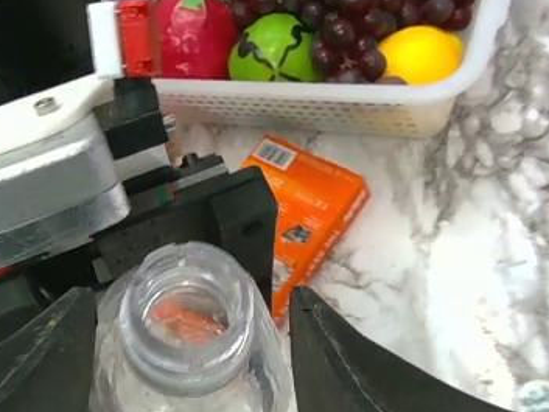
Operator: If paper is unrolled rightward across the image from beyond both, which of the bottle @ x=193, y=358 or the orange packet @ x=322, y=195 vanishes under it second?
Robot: the orange packet
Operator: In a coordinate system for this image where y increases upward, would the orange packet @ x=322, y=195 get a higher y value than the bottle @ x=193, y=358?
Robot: yes
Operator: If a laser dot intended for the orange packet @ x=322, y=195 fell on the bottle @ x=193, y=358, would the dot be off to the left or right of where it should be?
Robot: left
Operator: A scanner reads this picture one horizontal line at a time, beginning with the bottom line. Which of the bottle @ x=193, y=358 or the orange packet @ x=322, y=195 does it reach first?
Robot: the bottle
